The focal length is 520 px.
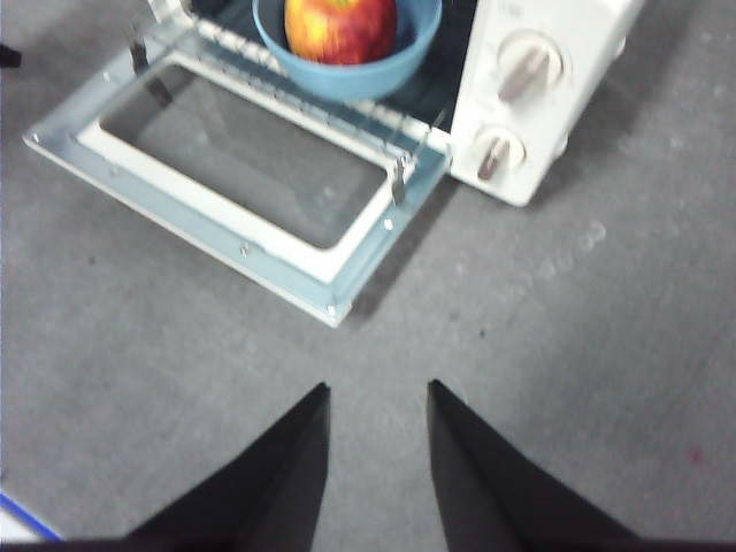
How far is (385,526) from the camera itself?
325mm

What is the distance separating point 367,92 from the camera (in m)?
0.34

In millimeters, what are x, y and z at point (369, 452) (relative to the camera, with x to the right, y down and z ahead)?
(-5, 118, 343)

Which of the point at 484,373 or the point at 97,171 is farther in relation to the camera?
the point at 97,171

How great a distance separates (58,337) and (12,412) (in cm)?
5.6

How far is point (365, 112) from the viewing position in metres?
0.41

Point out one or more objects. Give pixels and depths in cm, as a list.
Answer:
- bowl (345, 73): 31.4 cm
- apple (340, 25): 32.0 cm
- table (552, 334): 37.9 cm

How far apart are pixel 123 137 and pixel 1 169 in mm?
101

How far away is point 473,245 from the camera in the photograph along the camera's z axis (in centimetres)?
40.9

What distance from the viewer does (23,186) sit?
42.8 cm

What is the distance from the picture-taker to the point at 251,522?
70 mm

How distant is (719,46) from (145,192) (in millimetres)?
541

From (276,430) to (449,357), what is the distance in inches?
11.21

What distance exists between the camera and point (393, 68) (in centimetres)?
32.2

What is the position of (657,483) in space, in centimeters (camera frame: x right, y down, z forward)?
(18.1, 13.5, 33.7)

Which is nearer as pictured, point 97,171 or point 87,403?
point 87,403

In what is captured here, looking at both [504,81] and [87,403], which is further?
[87,403]

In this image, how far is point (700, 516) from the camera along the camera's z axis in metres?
0.33
